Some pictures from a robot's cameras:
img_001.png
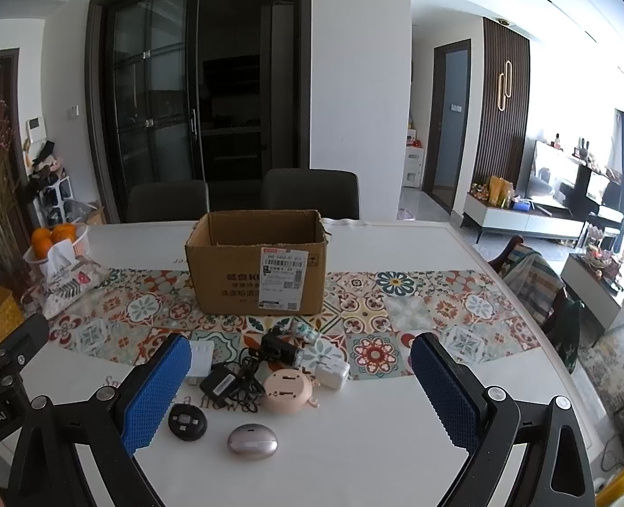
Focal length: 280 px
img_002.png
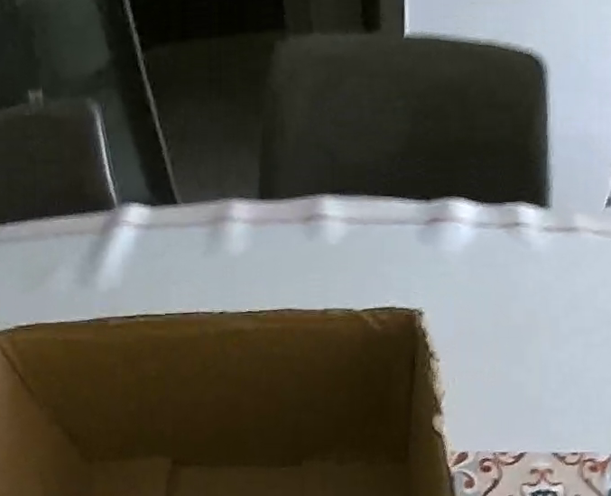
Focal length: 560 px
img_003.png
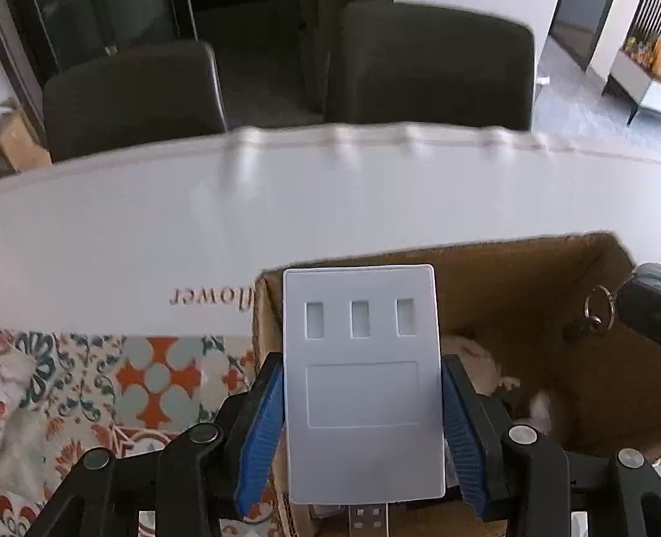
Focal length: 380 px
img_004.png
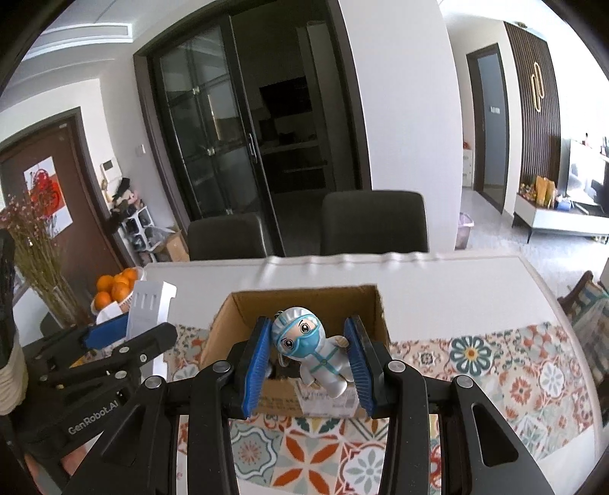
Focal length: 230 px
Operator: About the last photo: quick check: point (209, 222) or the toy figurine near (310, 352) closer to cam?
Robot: toy figurine near (310, 352)
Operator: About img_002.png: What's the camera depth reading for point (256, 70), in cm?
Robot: 289.5
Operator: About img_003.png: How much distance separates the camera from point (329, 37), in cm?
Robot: 132.2
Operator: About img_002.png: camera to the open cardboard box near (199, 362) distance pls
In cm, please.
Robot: 28.0
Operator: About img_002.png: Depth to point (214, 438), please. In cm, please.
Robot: 33.1
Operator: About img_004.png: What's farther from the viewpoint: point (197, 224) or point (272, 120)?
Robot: point (272, 120)
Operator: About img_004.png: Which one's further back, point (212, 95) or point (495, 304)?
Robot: point (212, 95)
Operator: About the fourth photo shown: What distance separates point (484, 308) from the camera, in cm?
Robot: 40.5
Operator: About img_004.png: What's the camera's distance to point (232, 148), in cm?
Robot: 148.0
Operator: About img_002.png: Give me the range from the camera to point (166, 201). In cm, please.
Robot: 182.0
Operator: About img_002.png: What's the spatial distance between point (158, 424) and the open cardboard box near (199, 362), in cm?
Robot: 7.3
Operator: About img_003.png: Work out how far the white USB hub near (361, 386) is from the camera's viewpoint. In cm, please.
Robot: 10.9
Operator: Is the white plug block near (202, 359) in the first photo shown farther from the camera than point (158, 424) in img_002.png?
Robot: Yes
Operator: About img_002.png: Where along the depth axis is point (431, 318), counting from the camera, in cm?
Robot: 45.5
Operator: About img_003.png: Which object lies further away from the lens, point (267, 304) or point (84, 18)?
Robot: point (84, 18)
